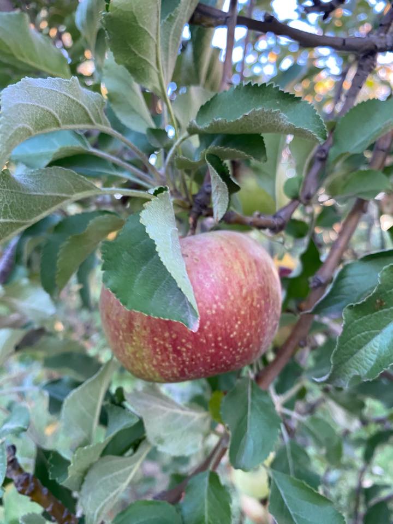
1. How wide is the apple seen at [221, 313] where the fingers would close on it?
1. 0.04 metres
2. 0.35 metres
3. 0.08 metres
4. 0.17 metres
3. 0.08 metres
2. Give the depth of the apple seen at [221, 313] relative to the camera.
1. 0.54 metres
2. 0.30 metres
2. 0.30 metres
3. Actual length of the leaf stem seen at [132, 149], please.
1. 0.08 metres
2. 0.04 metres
2. 0.04 metres
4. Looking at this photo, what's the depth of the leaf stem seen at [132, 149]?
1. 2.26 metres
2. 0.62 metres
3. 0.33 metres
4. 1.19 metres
3. 0.33 metres
